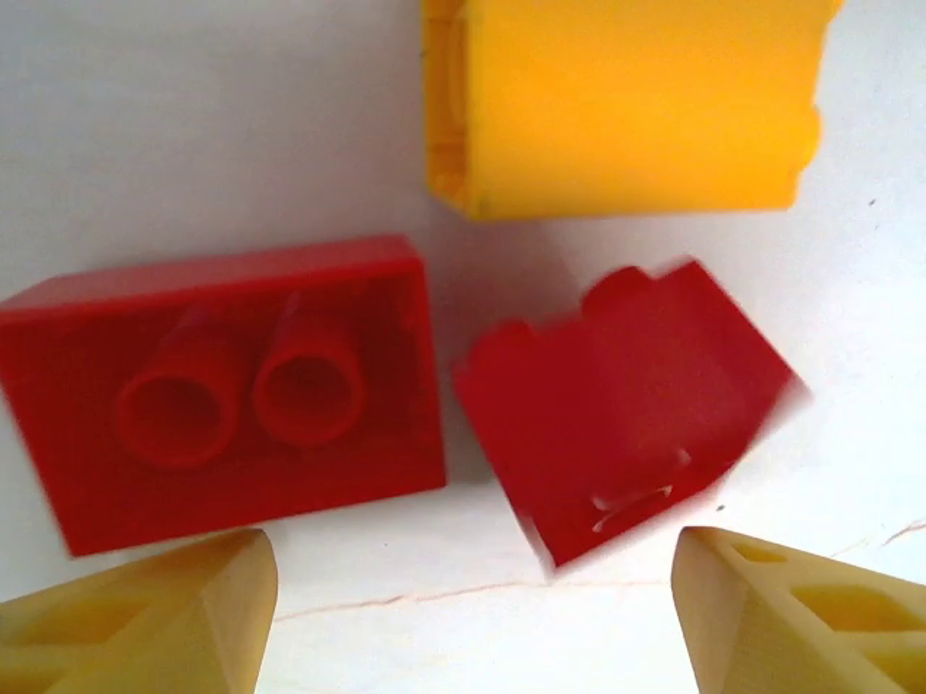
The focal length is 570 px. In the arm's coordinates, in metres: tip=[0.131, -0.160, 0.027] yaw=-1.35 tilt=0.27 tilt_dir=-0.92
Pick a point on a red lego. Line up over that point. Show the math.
Red lego: at (313, 398)
Spot straight below the gripper: (453, 507)
Gap right in the picture ≈ -0.022 m
Gap up in the picture ≈ 0.034 m
Picture right, in the arm's axes = (cos(yaw), sin(yaw)) = (cos(-1.35), sin(-1.35)) = (0.219, -0.976)
Picture up, in the arm's axes = (-sin(yaw), cos(yaw)) = (0.976, 0.219)
Move = gap right * picture right + gap up * picture up = -0.022 * (0.219, -0.976) + 0.034 * (0.976, 0.219) = (0.028, 0.029) m
Goal = tip + move = (0.131, -0.160) + (0.028, 0.029) = (0.159, -0.131) m
Length of the move = sqrt(0.028^2 + 0.029^2) = 0.040 m
Lined up already (within 0.02 m)? 0.040 >= 0.02, so no
